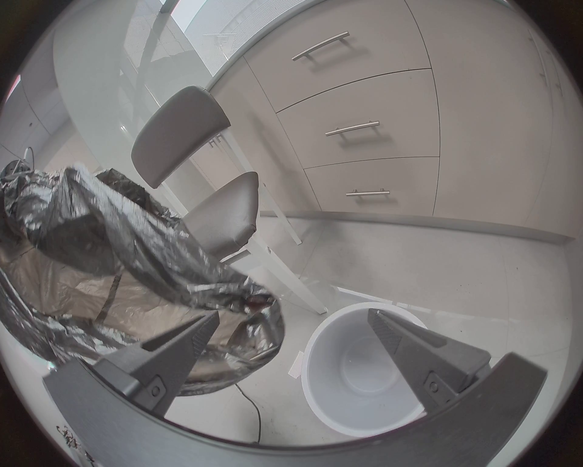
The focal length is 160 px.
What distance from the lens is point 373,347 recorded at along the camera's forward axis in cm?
35.5

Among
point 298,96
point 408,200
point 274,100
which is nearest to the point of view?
point 298,96

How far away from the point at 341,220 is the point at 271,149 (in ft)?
1.563

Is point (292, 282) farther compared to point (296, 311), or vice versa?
point (296, 311)

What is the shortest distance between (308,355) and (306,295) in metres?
0.175

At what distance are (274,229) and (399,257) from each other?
71.1cm

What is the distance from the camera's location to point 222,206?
1.153ft

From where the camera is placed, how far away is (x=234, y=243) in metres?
0.233

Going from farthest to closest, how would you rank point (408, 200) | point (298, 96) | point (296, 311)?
1. point (296, 311)
2. point (408, 200)
3. point (298, 96)

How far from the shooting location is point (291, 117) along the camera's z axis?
42.4cm

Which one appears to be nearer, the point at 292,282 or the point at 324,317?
the point at 292,282

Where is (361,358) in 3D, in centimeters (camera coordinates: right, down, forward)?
(19.8, 35.5, 35.2)

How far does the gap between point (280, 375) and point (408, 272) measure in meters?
0.565

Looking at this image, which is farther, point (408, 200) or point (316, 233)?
point (316, 233)

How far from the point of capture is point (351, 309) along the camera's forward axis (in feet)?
0.864

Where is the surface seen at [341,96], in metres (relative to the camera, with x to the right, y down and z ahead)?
(0.126, -0.352, 0.312)

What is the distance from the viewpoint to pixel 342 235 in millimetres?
717

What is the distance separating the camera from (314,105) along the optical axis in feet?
1.196

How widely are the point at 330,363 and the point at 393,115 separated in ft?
2.040

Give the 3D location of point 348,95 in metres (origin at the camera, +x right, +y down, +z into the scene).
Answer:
(0.142, -0.348, 0.302)

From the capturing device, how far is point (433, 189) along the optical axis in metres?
0.367

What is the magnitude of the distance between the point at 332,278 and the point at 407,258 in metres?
0.298

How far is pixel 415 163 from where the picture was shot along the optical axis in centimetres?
34.5
